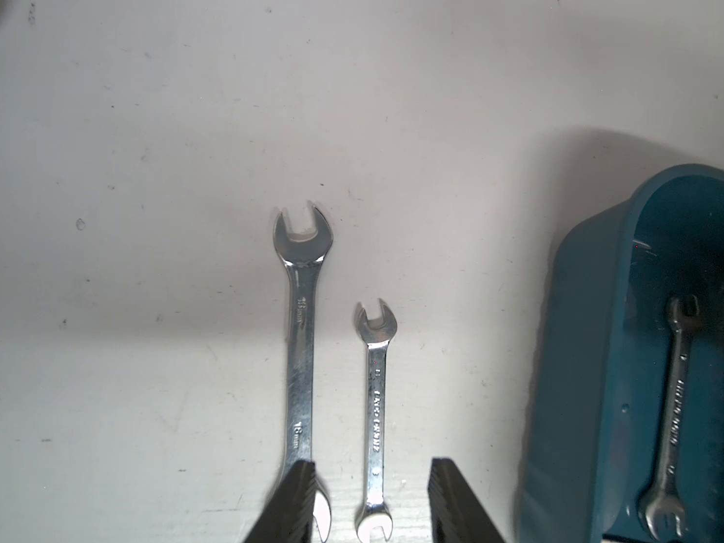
1. Am I, at my fingertips, closer than 0.3 meters to the big wrench located at x=658, y=504?
Yes.
